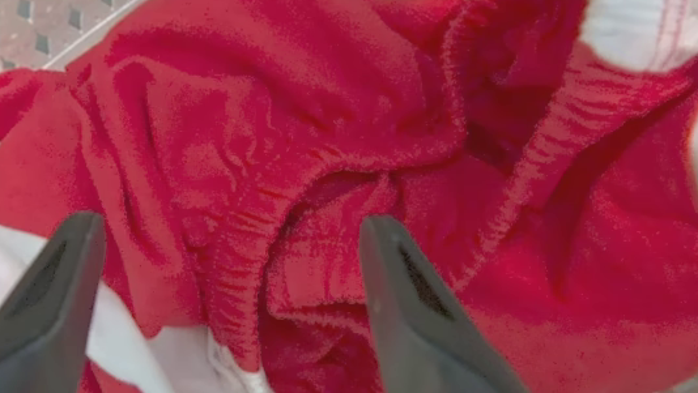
What's the depth to the spot at (230, 4)? Report lengths in inches. Answer in a sentence.
The z-distance from the camera to the spot at (230, 4) is 6 in.

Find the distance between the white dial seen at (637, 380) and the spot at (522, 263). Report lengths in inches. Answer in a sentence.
I'd need a view that shows the white dial, and this one doesn't.

Give a pixel on the clothing, and its distance along the optical axis in inches.
(370, 144), 6 in

